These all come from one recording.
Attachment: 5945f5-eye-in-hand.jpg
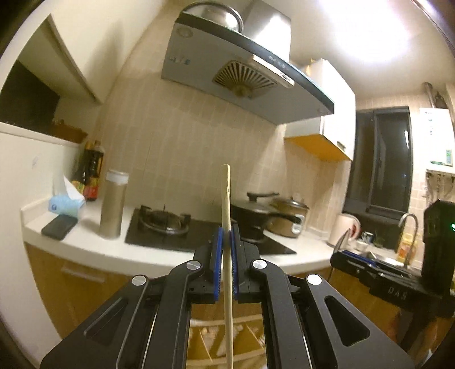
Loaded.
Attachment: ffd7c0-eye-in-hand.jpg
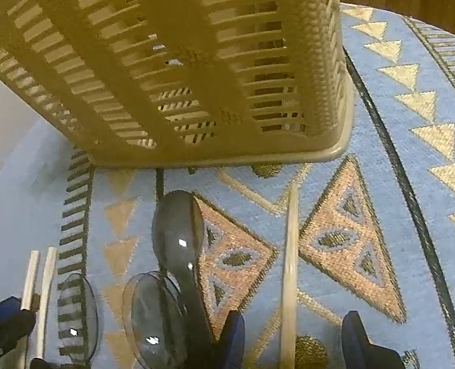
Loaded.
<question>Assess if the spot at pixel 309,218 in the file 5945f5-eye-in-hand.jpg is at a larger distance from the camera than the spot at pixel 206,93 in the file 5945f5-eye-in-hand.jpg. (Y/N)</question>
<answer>Y.</answer>
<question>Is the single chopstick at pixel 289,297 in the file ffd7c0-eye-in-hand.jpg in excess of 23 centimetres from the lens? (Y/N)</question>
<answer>N.</answer>
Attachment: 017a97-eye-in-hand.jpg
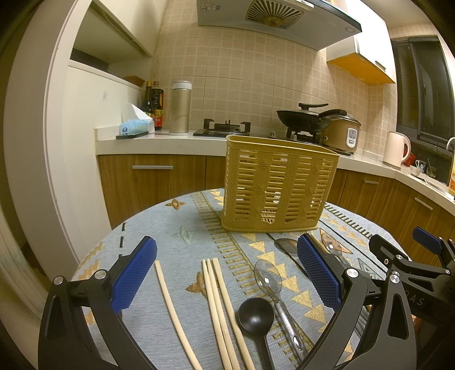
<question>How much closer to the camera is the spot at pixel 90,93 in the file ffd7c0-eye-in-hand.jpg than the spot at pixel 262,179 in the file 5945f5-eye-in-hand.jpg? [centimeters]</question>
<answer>107</answer>
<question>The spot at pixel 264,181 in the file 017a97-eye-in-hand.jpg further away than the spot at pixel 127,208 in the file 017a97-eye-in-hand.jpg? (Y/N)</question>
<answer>N.</answer>
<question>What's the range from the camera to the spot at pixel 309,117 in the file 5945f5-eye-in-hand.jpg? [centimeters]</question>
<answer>94</answer>
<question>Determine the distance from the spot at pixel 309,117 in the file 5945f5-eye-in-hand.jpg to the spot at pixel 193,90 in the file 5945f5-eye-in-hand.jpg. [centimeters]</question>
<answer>73</answer>
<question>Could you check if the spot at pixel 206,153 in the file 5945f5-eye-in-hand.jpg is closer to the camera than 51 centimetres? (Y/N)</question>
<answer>N.</answer>
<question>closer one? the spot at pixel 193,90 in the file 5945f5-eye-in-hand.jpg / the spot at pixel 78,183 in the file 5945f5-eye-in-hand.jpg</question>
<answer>spot at pixel 78,183 in the file 5945f5-eye-in-hand.jpg</answer>
